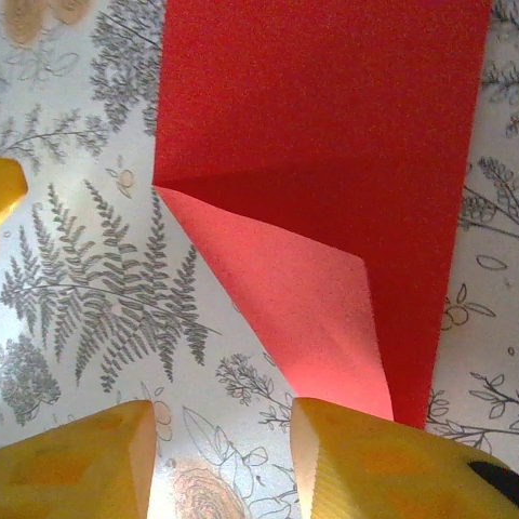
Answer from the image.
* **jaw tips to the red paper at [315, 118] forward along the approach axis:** 6.0 centimeters
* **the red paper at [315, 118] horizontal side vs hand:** right
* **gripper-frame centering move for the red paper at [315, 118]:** right by 2.8 centimeters; up by 5.7 centimeters
